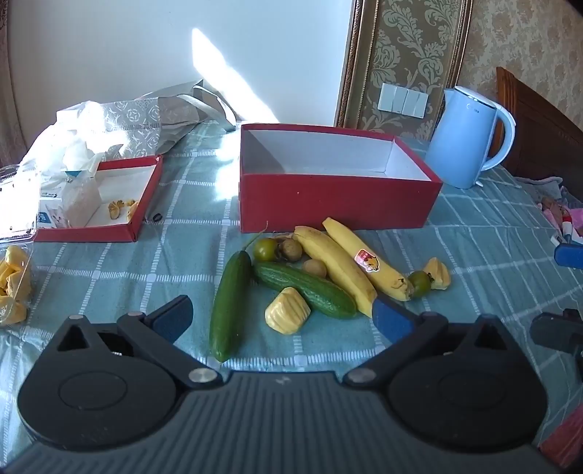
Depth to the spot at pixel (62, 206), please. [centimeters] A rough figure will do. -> About 30 cm
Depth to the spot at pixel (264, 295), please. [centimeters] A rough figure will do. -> About 31 cm
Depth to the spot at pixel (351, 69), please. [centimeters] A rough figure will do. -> About 65 cm
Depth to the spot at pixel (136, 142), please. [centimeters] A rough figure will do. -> About 47 cm
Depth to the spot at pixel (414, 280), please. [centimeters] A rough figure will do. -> About 31 cm
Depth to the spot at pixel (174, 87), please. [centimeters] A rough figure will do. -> About 66 cm
